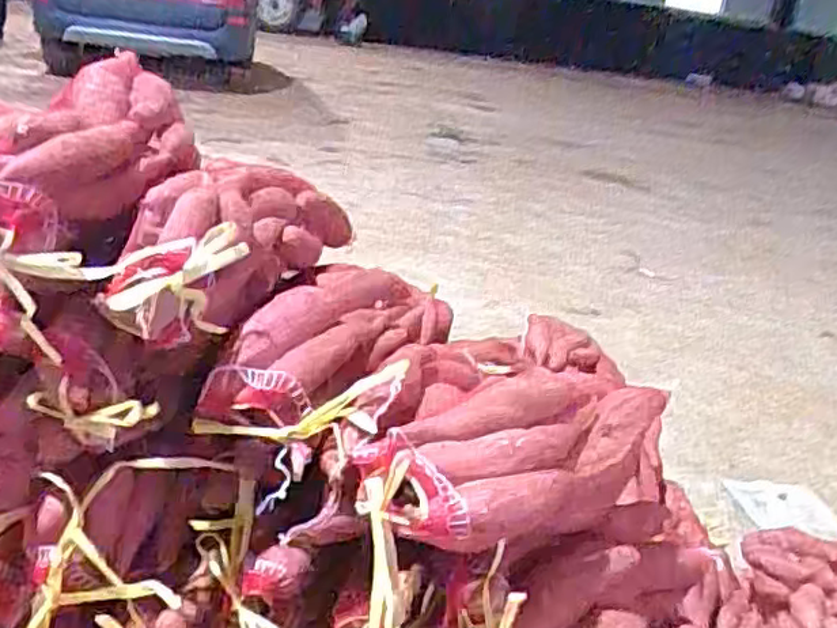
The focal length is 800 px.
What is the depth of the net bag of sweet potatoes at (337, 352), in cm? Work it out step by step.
Edge pixels: (194, 421), (434, 290)
True size ≈ 26.9 cm
Size in the image = sqrt((434 - 194)^2 + (421 - 290)^2) = 273 px
Depth = focal length * true size / size in the image = 800 * 26.9 / 273 = 78.8 cm
